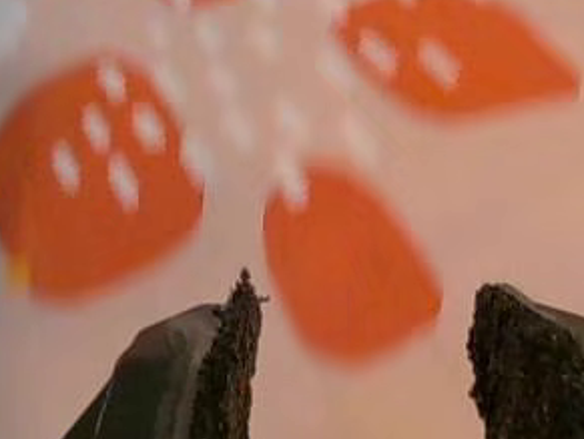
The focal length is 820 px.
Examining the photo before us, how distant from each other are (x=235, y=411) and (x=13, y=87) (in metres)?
0.23

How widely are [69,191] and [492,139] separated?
12.5 centimetres

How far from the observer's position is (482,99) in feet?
0.80

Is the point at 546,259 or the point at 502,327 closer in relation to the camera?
the point at 502,327

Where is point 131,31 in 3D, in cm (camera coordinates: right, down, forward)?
(-5.7, -6.6, 28.9)

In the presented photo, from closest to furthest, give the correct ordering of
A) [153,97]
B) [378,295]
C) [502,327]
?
[502,327] → [378,295] → [153,97]

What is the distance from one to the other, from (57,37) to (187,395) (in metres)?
0.25

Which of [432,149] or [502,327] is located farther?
[432,149]

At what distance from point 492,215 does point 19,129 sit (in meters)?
0.15

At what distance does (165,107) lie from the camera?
0.26 m

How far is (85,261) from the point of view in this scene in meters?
0.23

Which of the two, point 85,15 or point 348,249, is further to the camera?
point 85,15

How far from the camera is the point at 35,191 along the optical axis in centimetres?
24.9

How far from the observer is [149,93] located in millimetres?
263

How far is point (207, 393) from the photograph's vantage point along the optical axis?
77 mm

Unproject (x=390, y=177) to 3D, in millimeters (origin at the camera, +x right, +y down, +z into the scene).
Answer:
(27, -11, 226)

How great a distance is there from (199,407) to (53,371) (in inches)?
5.93

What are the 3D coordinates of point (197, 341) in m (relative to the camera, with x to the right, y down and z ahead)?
(-0.010, 0.013, 0.084)

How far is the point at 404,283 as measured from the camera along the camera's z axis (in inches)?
8.09

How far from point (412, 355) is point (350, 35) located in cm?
11.7

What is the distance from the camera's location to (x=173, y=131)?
250 mm

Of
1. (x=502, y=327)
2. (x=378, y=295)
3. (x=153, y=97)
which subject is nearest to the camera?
(x=502, y=327)

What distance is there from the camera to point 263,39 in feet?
0.89
